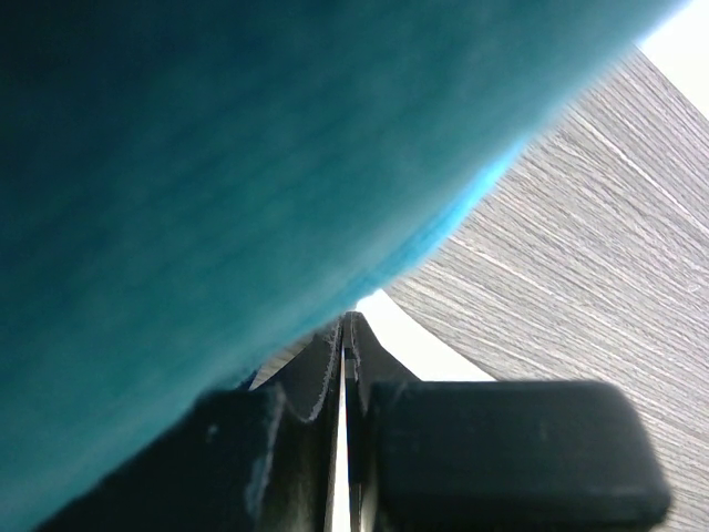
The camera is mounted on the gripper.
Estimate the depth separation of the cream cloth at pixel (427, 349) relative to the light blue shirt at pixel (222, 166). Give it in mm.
approximately 34 mm
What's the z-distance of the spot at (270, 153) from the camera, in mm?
approximately 138 mm
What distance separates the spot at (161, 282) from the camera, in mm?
approximately 132 mm
